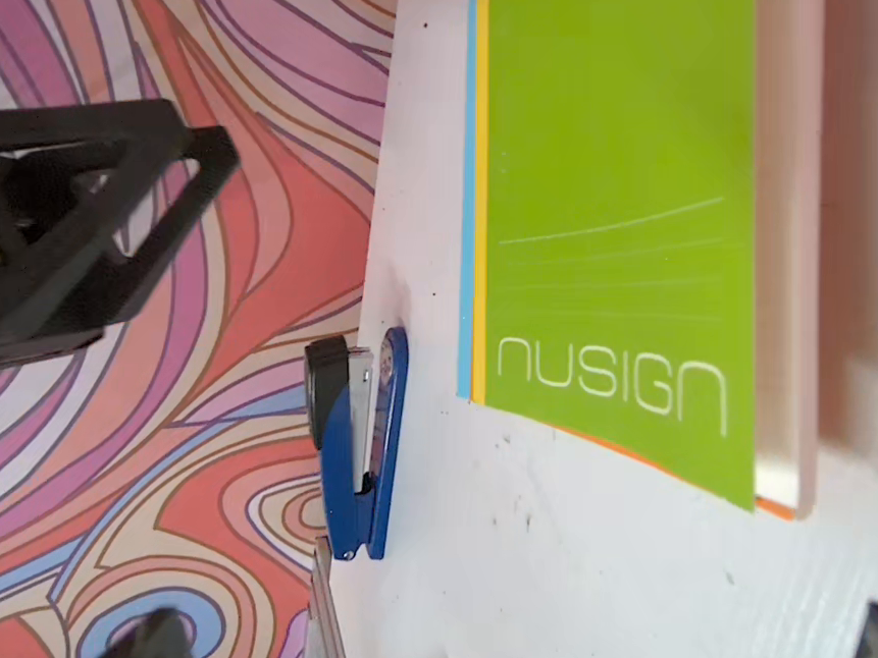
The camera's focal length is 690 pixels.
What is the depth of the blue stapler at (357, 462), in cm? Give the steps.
True size ≈ 13.2 cm
Edges: (357, 349), (357, 551)
Size in pixels = 551 - 349 = 202 px
Depth = focal length * true size / size in pixels = 690 * 13.2 / 202 = 45.1 cm
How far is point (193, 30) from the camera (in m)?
0.506
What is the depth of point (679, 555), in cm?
20.1
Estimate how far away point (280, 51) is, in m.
0.533
